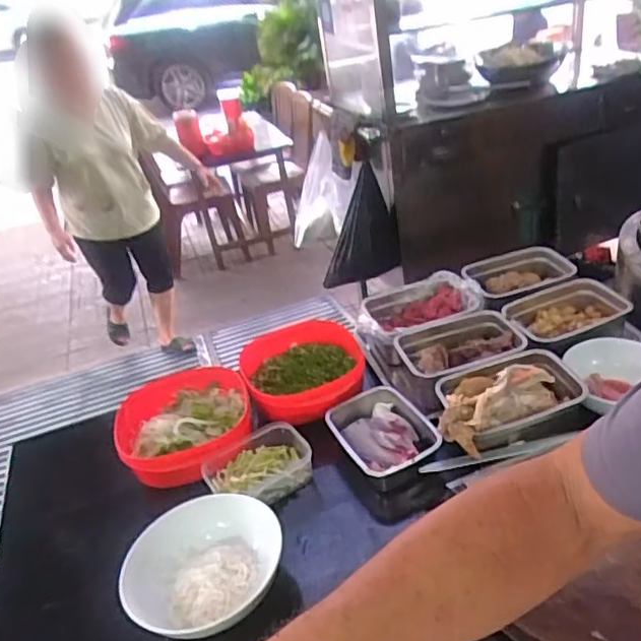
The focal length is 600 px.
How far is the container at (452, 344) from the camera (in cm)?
108.0
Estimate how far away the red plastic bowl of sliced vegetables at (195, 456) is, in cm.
100.0
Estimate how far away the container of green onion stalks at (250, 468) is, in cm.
93.0
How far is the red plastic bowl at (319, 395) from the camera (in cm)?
110.3
